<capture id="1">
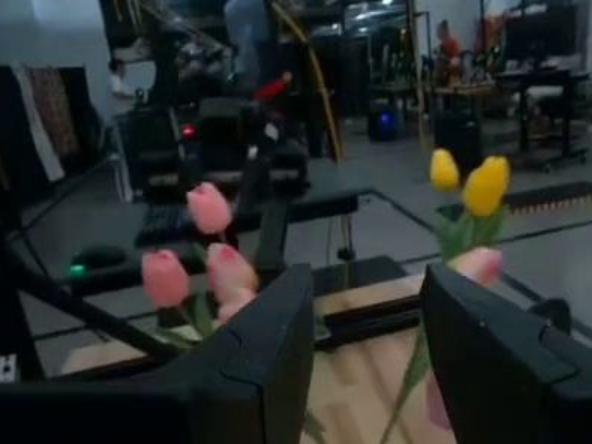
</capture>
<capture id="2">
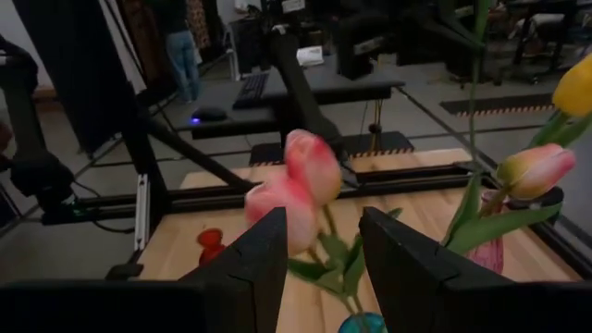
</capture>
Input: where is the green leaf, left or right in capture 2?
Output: right
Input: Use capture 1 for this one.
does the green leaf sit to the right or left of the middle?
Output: right
